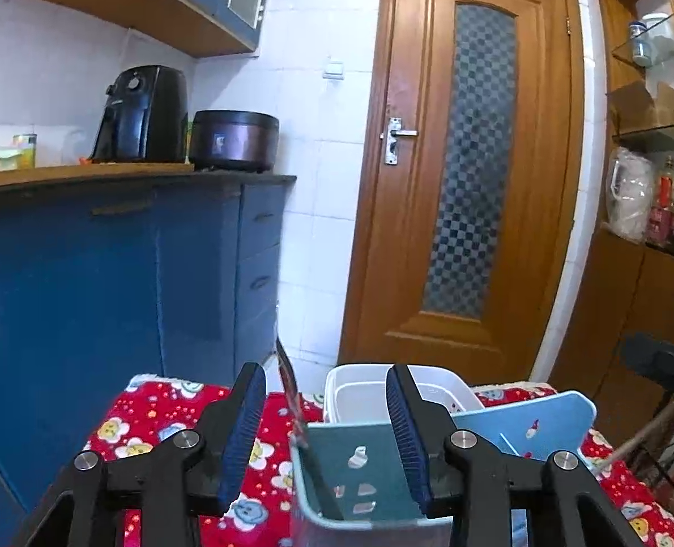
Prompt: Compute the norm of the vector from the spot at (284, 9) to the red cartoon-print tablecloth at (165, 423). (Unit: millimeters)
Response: 1541 millimetres

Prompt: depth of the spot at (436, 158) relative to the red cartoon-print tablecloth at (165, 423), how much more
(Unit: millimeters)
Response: 911 millimetres

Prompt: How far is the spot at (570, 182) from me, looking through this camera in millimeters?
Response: 1129 millimetres

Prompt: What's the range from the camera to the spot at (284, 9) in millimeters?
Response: 1163 millimetres

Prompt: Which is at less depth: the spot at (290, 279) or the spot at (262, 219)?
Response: the spot at (262, 219)

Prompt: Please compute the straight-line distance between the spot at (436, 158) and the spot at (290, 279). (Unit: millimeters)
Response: 762 millimetres

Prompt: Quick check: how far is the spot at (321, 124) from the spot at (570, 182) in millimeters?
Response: 1015 millimetres

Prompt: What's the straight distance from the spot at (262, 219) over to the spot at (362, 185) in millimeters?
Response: 397 millimetres

